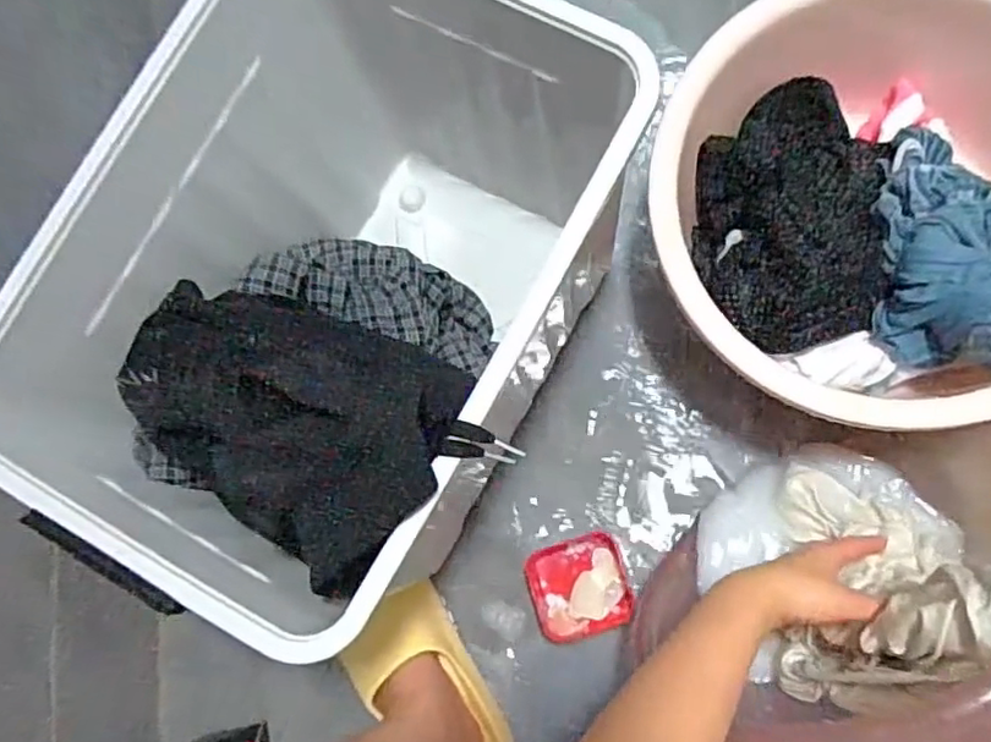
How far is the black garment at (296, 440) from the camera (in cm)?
60.2
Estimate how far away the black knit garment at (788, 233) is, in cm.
64.8
